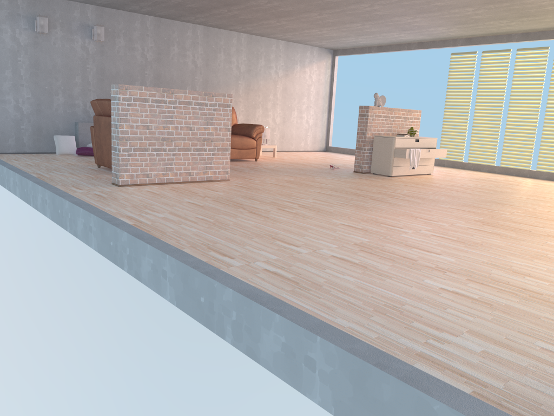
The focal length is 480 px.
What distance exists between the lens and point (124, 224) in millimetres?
2906

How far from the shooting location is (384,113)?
7.70 m

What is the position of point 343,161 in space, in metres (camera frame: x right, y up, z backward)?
(1.35, 0.95, -9.71)

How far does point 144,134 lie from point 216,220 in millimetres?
1902

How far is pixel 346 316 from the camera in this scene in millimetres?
2085

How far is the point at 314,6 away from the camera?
724cm

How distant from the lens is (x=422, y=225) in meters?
4.02

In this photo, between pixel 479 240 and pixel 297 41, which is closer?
pixel 479 240

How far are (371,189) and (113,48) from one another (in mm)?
5333

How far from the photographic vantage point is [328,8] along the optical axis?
729 centimetres

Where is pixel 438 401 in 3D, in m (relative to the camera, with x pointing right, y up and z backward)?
(0.42, -0.50, -1.24)

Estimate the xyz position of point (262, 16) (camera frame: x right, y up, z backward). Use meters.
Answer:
(-0.24, 3.26, -8.18)

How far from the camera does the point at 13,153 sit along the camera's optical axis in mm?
7657

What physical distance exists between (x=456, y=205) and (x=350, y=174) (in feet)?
8.34

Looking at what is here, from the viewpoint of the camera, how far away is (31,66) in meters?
7.60

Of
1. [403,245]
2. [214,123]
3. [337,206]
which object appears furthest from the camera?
[214,123]

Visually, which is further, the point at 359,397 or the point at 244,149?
the point at 244,149

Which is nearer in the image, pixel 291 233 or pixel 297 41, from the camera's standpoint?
pixel 291 233

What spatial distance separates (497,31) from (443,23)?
3.77 feet

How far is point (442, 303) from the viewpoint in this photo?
2.29m

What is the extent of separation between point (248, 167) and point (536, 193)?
413cm

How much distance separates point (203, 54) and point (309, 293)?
26.6 ft

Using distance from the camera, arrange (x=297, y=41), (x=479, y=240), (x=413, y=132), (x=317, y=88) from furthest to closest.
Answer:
(x=317, y=88) > (x=297, y=41) > (x=413, y=132) > (x=479, y=240)
